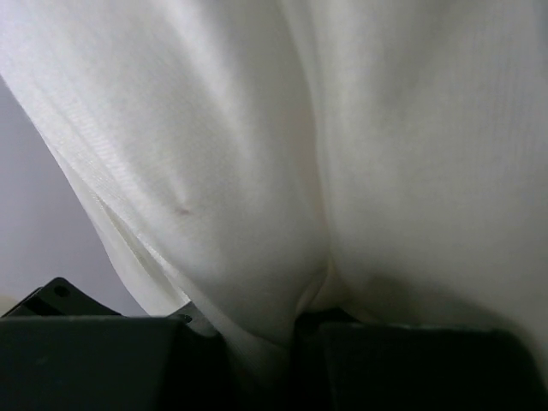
the point at (187, 102) further than 6 cm from cam

Yes

What's the as-the-crow-flies distance from the point at (124, 154) to the point at (163, 78)? Reply in plain English.

Roughly 3.5 cm.

How much is the distance from the point at (38, 222) to the point at (223, 75)? Reply in plain English.

Around 55.4 cm.

Please determine how far apart the point at (187, 102) and the point at (207, 137) are. Reply in plain English.

Close to 1.6 cm.

Please tell me whether the point at (38, 222) or the point at (124, 154) is farther from the camera. Reply in plain English.

The point at (38, 222).

Say the depth of the point at (163, 78). Reply in plain English.

It's roughly 13.5 cm from the lens.

Camera-to-point at (207, 137) range? Reply in plain English.

Roughly 13.5 cm.

